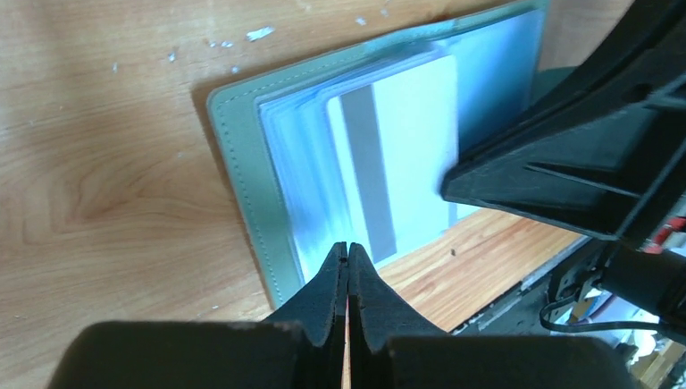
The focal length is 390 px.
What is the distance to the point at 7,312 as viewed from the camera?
0.109 m

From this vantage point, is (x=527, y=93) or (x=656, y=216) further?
(x=527, y=93)

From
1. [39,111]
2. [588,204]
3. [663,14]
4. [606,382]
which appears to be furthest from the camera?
[588,204]

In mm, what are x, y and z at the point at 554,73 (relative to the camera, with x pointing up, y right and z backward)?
(63, 111, -201)

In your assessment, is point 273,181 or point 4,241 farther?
point 273,181

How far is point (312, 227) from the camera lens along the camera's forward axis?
152 mm

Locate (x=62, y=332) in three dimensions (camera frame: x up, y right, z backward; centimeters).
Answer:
(-4.3, -8.7, -11.9)

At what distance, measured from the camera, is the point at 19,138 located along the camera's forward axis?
0.096 m

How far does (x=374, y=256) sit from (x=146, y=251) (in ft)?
0.304

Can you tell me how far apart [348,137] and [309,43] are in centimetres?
3.4

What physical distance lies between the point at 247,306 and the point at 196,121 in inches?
3.08

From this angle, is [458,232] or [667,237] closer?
[667,237]

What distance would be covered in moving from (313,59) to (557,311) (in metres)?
0.354

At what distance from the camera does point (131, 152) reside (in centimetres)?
11.1

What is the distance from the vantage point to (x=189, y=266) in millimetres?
135

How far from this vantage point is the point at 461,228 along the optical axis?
22.7 centimetres

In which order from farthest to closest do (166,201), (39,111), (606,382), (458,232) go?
(458,232) > (166,201) > (39,111) > (606,382)

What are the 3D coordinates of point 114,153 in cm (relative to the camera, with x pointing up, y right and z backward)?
(1.1, -6.4, -10.9)

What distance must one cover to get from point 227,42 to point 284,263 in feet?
0.273

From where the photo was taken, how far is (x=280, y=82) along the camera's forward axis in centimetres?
12.7

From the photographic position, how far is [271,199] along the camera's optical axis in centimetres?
13.9

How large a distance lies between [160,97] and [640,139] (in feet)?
0.587

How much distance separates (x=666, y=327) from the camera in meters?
0.330
